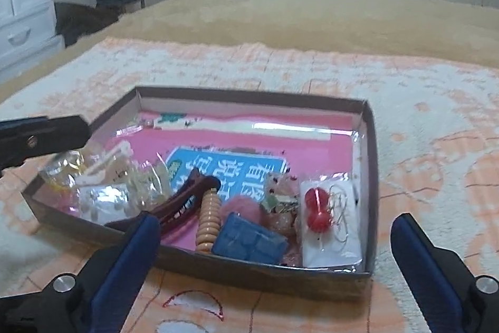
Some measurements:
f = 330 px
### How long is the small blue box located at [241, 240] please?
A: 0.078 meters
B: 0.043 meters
B

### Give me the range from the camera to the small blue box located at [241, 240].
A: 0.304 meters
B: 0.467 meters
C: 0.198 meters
C

